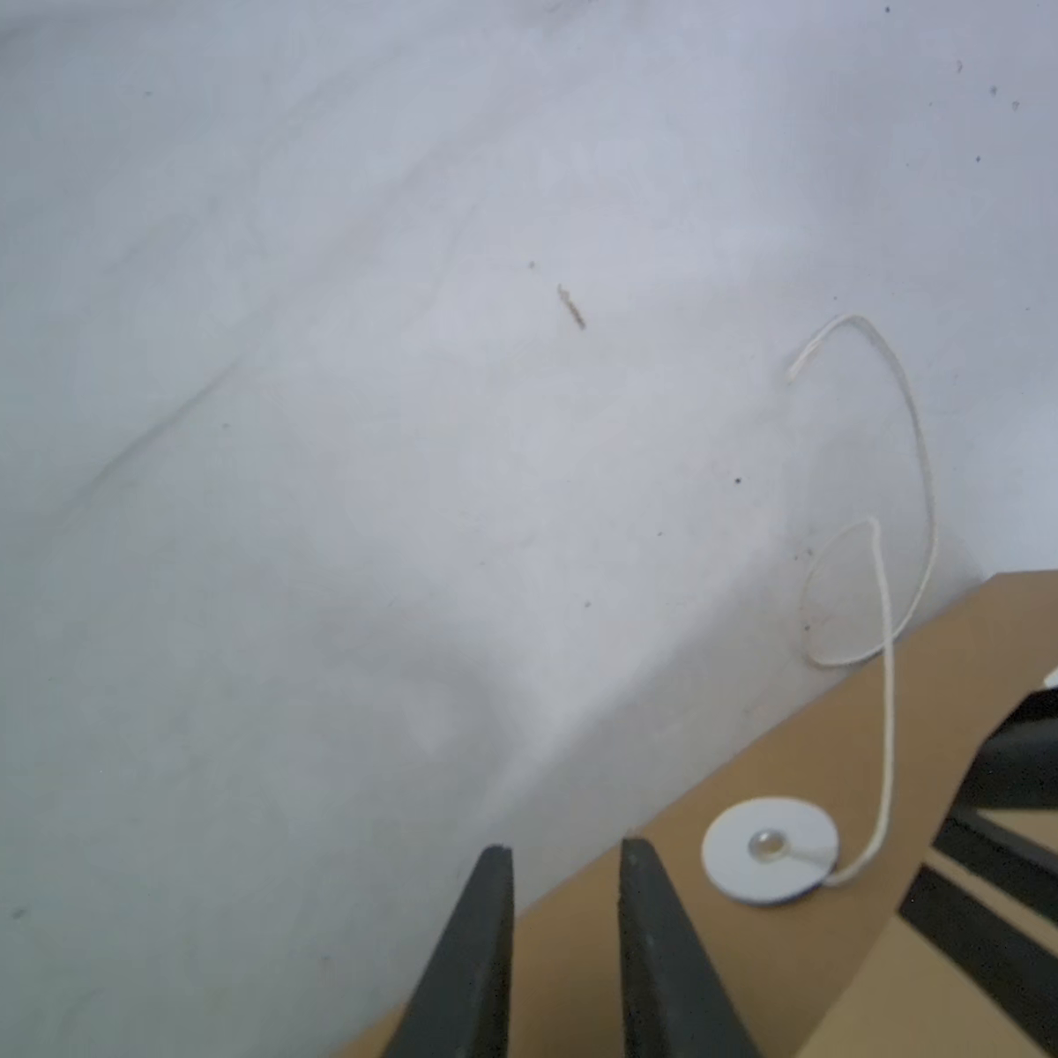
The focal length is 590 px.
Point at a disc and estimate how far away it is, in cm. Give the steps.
Pixel: (770, 843)
Opposite edges: (702, 851), (838, 851)
Span in pixels = 838 - 702 = 136 px
Actual span: about 2.2 cm
Depth = focal length * actual span / span in pixels = 590 * 2.2 / 136 = 9.5 cm
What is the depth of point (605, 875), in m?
0.113
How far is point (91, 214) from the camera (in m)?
0.103
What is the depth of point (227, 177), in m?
0.112
